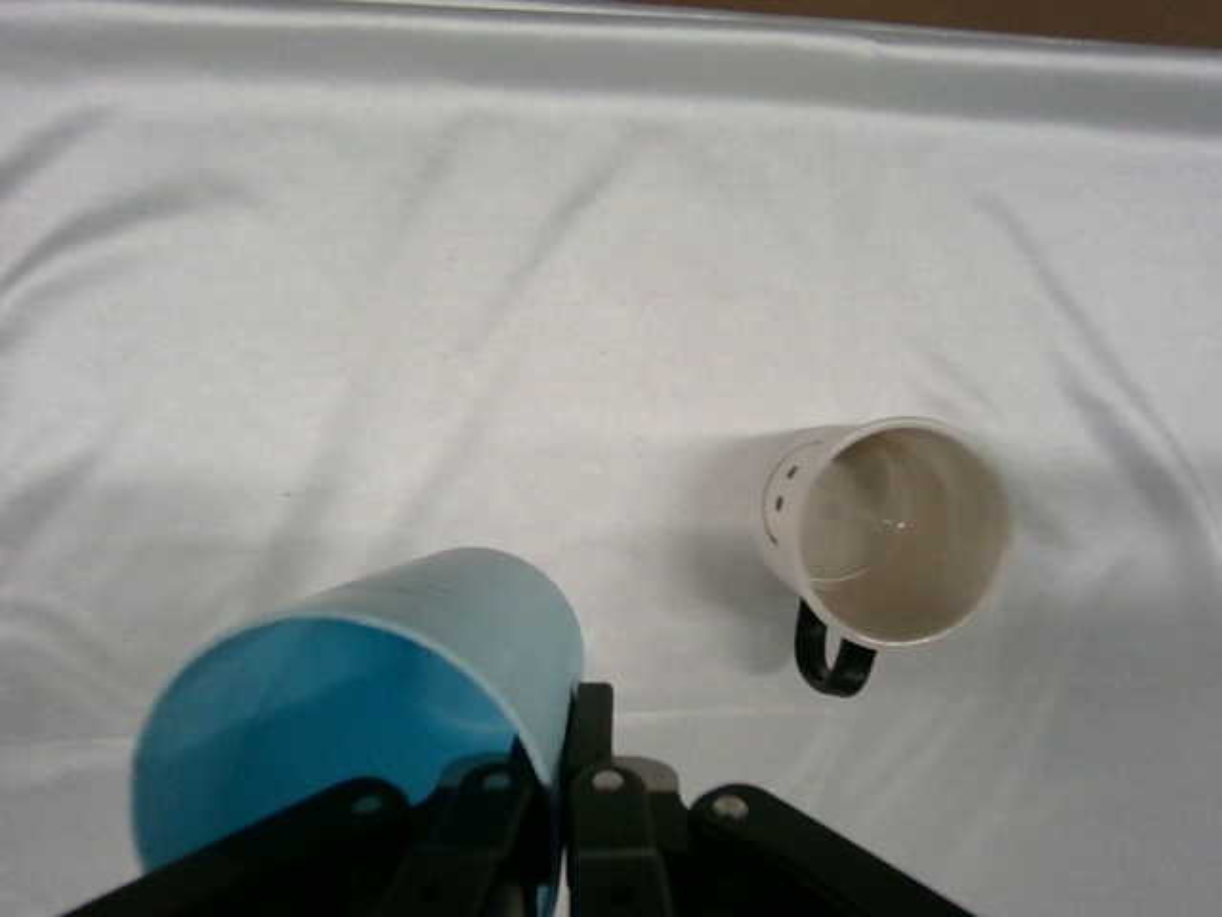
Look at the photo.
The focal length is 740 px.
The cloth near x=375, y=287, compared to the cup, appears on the left side in the image.
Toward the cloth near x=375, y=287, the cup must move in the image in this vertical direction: up.
